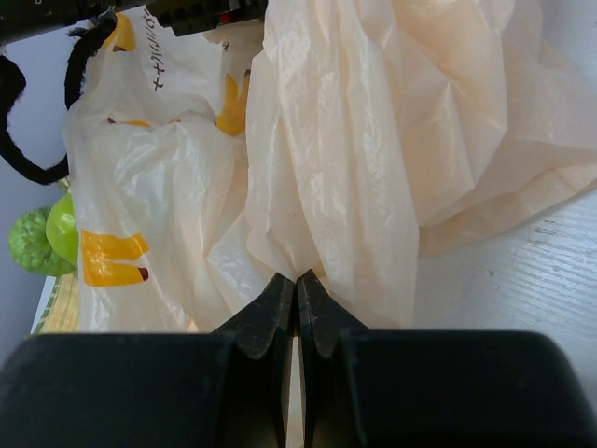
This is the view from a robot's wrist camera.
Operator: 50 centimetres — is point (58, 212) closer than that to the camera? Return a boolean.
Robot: True
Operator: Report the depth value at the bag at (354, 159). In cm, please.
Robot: About 11.7 centimetres.
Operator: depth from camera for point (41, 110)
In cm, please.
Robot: About 52.8 centimetres.
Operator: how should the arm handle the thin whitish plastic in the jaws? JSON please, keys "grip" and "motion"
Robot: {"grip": "hold the gathered edge firmly so it doesn't slip", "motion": "pull slowly and gently so the thin plastic doesn't tear"}
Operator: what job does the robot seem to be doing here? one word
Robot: Bagging
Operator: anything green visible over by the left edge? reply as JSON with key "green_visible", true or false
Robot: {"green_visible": true}
